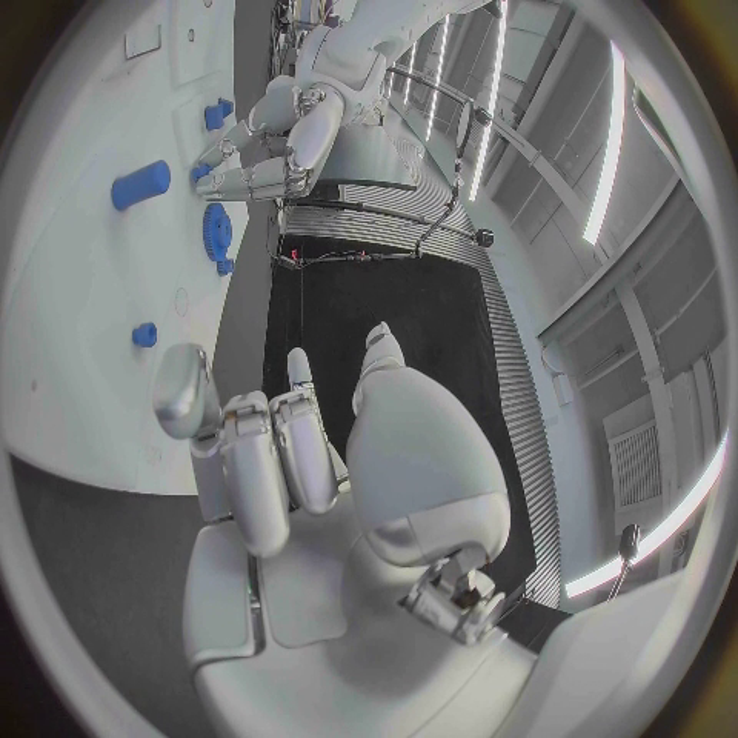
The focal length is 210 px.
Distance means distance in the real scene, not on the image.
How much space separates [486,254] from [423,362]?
1.336 m

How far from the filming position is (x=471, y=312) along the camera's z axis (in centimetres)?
122.1

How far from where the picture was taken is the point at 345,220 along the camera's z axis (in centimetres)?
118.9

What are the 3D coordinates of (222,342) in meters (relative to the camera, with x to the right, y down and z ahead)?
(-0.221, -0.034, 0.283)

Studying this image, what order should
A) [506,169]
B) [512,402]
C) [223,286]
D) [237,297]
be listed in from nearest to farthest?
[223,286], [237,297], [512,402], [506,169]

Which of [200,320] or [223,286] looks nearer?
[200,320]

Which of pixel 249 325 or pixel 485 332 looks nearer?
pixel 249 325

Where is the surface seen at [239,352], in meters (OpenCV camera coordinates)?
(-0.248, -0.025, 0.374)

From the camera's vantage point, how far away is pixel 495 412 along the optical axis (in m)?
1.079

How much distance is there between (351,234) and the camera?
1.164 meters

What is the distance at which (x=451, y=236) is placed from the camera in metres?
1.448

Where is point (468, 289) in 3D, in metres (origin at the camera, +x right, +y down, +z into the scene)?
(0.727, -0.434, 1.274)

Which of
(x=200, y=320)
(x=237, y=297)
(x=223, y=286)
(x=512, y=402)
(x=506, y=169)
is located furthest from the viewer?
(x=506, y=169)

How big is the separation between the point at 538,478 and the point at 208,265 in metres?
1.787

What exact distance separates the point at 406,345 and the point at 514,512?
1.031m

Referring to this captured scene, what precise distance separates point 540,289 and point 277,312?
8.866 ft

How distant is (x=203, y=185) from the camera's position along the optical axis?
5.83 inches

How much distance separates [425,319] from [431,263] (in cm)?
37.3

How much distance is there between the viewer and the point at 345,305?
1.018 metres

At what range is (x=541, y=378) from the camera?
53.10 inches

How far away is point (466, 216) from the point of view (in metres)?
1.903

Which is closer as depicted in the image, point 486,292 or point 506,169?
point 486,292

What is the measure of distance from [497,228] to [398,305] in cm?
211.2
